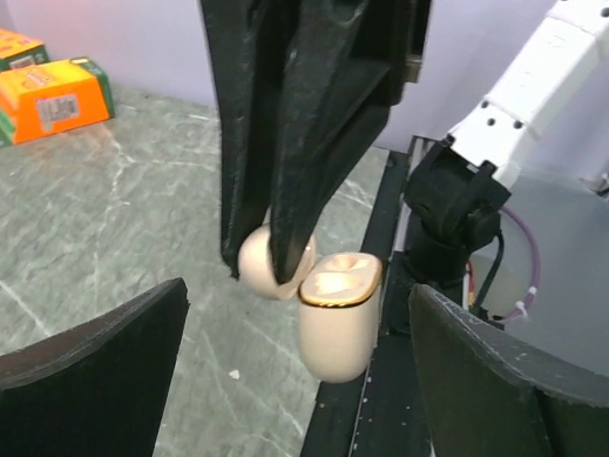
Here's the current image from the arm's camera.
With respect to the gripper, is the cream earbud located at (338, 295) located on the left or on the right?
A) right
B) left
A)
